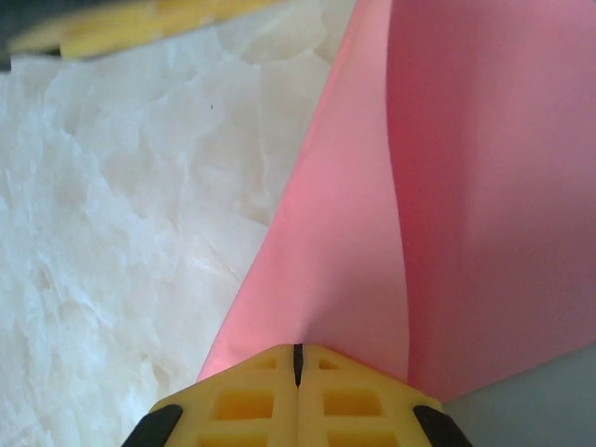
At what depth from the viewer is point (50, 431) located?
193 mm

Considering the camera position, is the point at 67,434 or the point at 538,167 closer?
the point at 538,167

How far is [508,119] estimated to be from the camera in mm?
64

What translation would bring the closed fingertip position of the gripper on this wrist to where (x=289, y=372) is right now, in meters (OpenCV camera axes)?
(-0.002, -0.005, -0.018)

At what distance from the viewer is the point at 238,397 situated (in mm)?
70

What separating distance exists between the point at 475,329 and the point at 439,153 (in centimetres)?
3.5

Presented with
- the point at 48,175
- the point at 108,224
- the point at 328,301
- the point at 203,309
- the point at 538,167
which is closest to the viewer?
the point at 538,167

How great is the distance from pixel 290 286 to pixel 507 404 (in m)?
0.052

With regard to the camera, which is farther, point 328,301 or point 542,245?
point 328,301

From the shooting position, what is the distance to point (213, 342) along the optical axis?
11.5 cm

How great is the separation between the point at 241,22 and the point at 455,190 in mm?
73

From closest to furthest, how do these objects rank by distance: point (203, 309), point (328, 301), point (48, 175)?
point (328, 301)
point (203, 309)
point (48, 175)

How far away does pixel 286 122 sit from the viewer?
94 millimetres

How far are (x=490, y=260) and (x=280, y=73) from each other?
0.066m

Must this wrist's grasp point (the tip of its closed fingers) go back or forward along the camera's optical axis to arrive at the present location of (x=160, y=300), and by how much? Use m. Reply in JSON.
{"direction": "forward", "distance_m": 0.036}

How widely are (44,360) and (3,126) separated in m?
0.129

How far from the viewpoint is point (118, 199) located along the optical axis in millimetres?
140

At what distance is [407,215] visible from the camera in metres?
0.076

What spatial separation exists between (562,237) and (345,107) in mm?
49

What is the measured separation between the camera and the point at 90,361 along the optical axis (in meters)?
0.162

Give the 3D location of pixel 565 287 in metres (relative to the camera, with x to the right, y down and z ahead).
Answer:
(0.046, 0.010, 0.062)

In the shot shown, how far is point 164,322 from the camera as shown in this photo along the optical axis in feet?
0.424

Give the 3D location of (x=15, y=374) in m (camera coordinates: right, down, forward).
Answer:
(-0.168, 0.087, 0.215)

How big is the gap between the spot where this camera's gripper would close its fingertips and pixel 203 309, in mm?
40

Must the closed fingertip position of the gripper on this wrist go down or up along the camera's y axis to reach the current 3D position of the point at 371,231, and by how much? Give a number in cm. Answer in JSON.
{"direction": "up", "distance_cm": 3.4}

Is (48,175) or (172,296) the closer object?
(172,296)

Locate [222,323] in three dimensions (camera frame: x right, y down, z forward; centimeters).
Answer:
(-2.3, 3.0, 11.3)
